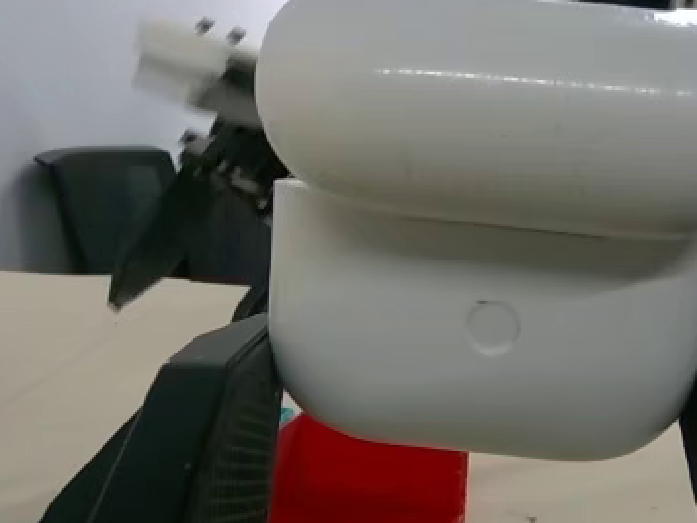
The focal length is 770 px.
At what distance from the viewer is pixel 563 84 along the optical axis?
71mm

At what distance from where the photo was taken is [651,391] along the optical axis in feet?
0.268

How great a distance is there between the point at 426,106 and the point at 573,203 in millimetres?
17

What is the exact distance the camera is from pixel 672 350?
8.1 cm

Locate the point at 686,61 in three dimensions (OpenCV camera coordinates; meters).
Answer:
(0.032, -0.019, 0.071)

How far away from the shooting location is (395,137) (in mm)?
73

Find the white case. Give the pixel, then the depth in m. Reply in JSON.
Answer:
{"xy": [514, 242], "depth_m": 0.082}

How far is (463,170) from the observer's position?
0.073 meters

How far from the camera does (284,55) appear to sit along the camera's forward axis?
0.253 feet

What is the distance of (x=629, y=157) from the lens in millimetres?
70

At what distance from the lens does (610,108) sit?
0.070m

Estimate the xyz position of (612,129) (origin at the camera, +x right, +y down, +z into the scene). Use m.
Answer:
(0.024, -0.012, 0.070)

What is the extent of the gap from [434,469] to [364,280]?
231mm
